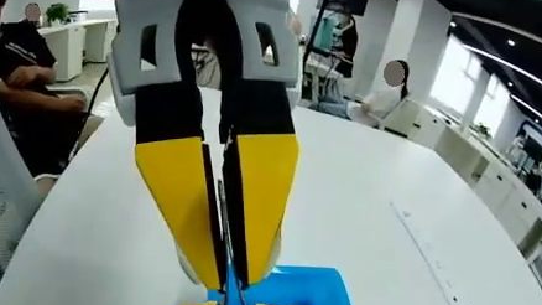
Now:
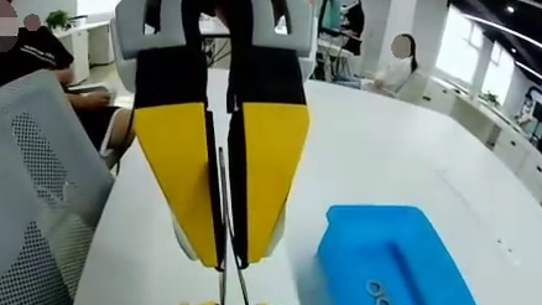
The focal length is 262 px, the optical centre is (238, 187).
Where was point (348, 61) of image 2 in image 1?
[337, 82]
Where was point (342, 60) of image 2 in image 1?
[331, 81]
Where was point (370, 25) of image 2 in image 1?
[364, 48]
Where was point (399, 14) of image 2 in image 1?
[397, 40]
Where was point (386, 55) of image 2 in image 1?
[378, 80]
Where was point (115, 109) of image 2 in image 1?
[88, 116]
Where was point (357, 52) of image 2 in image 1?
[347, 74]
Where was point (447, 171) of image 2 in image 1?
[409, 214]
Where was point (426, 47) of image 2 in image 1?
[421, 75]
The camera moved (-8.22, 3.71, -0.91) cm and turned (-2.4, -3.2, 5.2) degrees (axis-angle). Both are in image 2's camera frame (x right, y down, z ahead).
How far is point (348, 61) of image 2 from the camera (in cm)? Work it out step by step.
In image 1: (337, 82)
Lens distortion: too large to triangulate
Estimated depth ≈ 220.9 cm
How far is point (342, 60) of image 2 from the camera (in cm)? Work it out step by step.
In image 1: (331, 81)
Lens distortion: too large to triangulate
Estimated depth ≈ 215.8 cm
